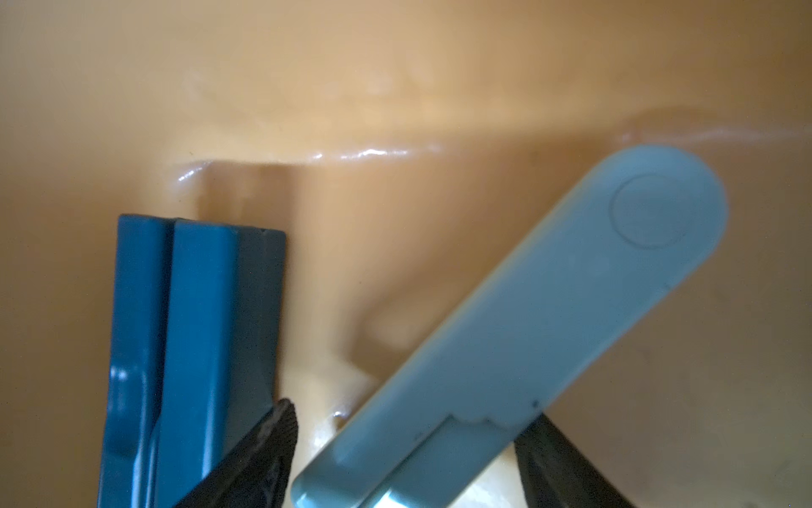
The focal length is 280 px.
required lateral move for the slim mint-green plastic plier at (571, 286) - right
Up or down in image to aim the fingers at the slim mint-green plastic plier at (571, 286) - up
